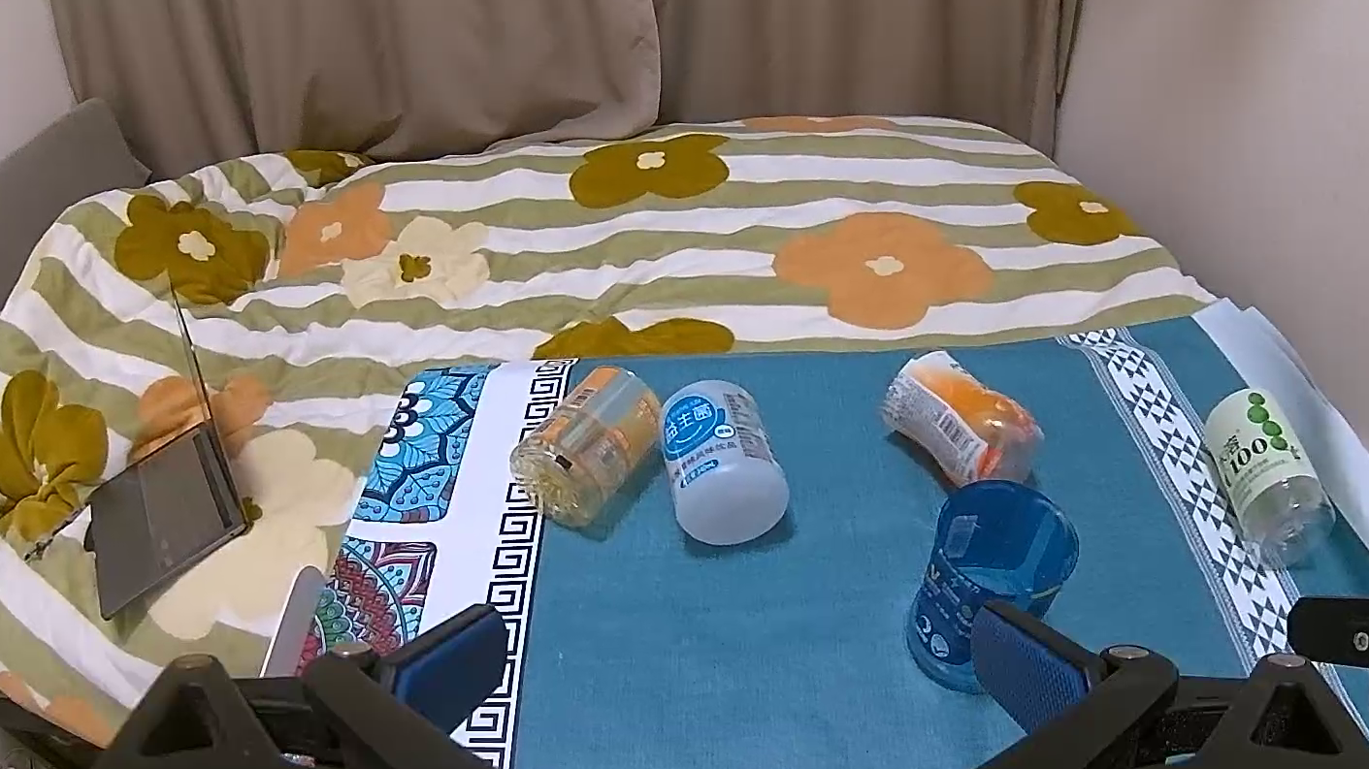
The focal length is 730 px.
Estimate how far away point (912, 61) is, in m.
1.380
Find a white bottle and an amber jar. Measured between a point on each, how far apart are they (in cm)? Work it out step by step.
White bottle: at (718, 461), depth ~ 36.6 cm
Amber jar: at (583, 446), depth ~ 38.2 cm
Difference in the image plane ~ 7.3 cm
Depth difference = 38.2 - 36.6 = 1.6 cm
Straight-line distance = sqrt(difference in the image plane**2 + depth difference**2) = sqrt(7.3**2 + 1.6**2) = 7.5 cm
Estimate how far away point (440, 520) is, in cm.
41.7
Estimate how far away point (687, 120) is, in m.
1.413
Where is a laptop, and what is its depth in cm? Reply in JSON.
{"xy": [167, 499], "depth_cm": 66.7}
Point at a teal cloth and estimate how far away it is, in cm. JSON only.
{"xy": [753, 646], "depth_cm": 35.7}
